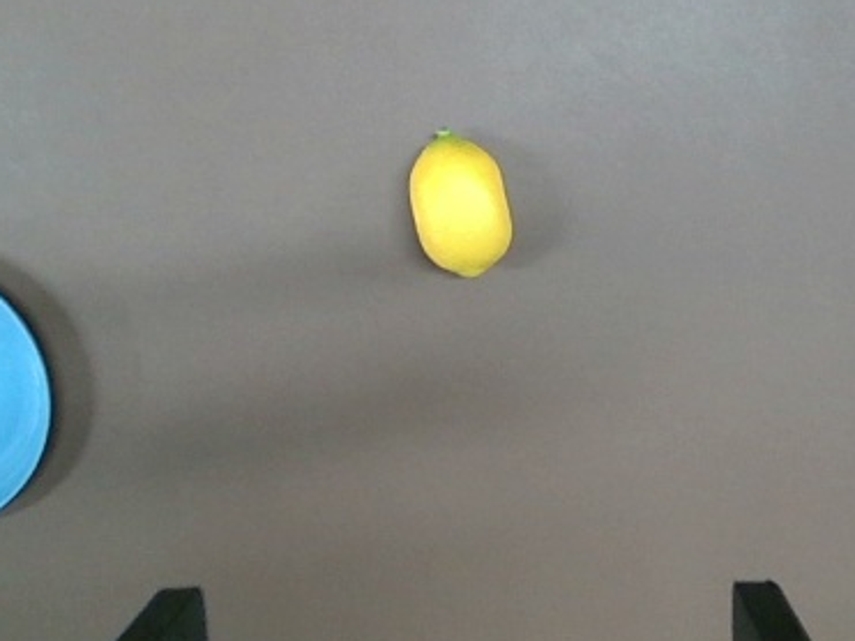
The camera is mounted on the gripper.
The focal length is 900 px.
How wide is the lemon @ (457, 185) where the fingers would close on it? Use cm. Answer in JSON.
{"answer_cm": 5.8}
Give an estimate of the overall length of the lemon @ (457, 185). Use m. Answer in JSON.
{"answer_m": 0.095}
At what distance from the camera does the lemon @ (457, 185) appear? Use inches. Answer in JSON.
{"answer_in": 21.2}
